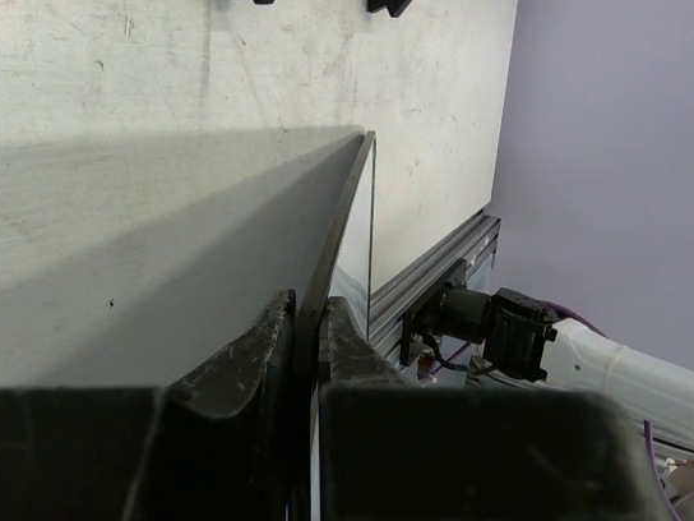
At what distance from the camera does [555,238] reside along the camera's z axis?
0.810 m

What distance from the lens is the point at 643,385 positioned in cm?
46.2

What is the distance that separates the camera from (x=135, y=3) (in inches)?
7.26

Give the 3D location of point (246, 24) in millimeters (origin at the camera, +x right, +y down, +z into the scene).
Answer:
(-49, -115, 240)

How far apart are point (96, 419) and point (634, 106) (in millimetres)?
819

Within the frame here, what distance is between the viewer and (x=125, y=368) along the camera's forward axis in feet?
0.720

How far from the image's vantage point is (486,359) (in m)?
0.577

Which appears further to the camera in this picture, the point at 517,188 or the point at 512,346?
the point at 517,188

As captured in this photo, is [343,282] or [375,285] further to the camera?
[375,285]

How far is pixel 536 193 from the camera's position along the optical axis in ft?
2.628

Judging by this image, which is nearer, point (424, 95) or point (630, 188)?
point (424, 95)

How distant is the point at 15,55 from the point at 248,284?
0.162 metres

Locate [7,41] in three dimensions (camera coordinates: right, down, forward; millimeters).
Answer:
(-106, -68, 149)

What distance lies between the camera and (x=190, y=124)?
0.222 metres

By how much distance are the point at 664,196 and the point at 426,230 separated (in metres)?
0.407

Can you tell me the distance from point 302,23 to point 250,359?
239 millimetres

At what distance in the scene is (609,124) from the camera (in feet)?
2.373
